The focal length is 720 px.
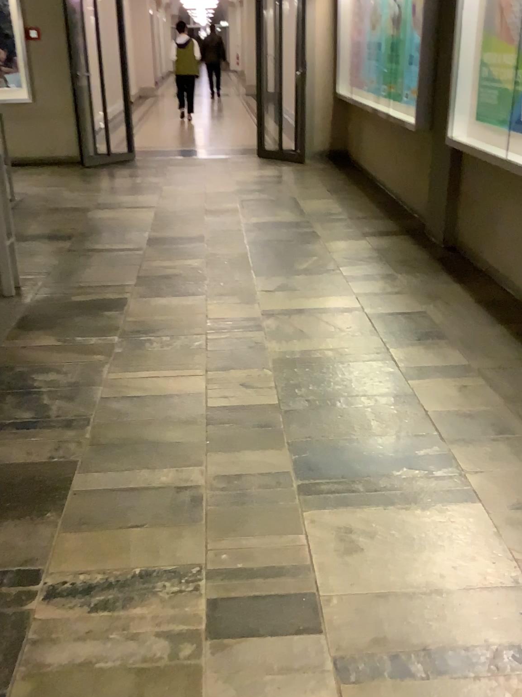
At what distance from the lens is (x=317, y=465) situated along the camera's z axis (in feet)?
8.42

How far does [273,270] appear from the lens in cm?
460

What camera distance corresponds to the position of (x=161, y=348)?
138 inches

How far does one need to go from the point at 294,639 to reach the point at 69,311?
2639 millimetres

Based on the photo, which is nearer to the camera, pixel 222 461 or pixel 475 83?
pixel 222 461

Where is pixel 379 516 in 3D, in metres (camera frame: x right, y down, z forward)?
(0.37, 0.53, 2.29)

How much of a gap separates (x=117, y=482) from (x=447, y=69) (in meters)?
3.55

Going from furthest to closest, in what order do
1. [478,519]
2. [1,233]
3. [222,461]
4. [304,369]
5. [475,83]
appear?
[475,83] → [1,233] → [304,369] → [222,461] → [478,519]

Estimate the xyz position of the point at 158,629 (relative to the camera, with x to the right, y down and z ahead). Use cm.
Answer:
(-26, 72, 186)

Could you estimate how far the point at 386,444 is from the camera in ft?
8.83

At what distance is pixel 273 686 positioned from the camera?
5.54 feet

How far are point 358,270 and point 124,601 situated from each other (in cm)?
308

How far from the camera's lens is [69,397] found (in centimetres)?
307

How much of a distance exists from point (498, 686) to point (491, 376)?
5.69 feet

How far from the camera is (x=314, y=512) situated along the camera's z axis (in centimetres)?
231

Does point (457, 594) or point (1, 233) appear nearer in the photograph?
point (457, 594)

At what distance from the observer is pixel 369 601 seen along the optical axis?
1935 millimetres

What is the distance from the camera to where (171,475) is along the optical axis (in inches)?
99.1

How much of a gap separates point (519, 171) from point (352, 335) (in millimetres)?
1292

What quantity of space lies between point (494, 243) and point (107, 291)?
2350mm

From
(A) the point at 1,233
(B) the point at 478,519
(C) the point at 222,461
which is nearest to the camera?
(B) the point at 478,519

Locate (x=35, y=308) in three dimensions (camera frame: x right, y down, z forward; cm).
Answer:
(-128, -23, 406)
